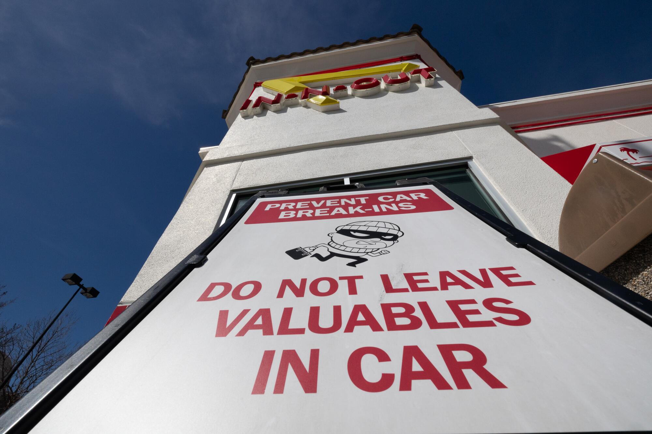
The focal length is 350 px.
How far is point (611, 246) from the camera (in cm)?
186.9
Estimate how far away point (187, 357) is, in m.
1.532
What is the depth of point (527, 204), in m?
3.225
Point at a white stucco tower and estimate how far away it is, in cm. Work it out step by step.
Pixel: (355, 139)
Endpoints: (202, 156), (505, 126)
Size in the image = sqrt((505 - 202)^2 + (156 - 126)^2) = 304 px
Physical size ≈ 388.3 cm
Distance = focal length * physical size / size in the image = 350 * 388.3 / 304 = 447.1 cm
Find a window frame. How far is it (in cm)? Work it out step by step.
Pixel: (392, 170)
Endpoints: (230, 191), (494, 188)
Size in the image = sqrt((494 - 230)^2 + (191 - 188)^2) = 264 px
Physical size ≈ 286.4 cm
Distance = focal length * physical size / size in the image = 350 * 286.4 / 264 = 379.7 cm
